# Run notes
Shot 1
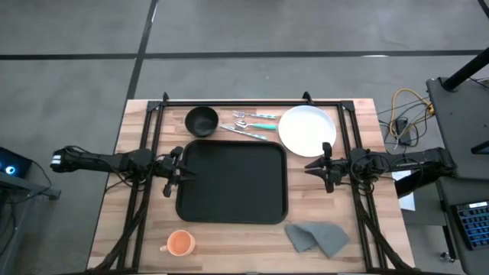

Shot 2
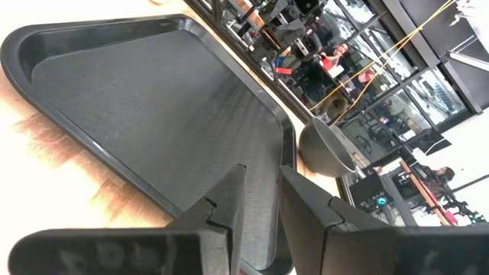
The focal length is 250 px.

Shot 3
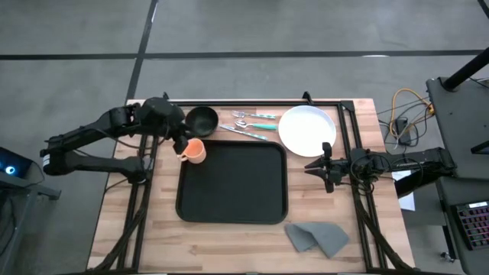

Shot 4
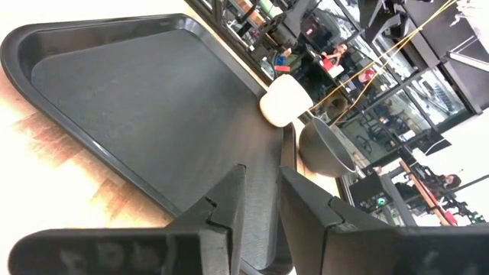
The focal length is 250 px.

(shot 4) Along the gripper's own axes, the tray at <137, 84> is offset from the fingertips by 14.1 cm to the left, 1.1 cm up and 21.1 cm forward.
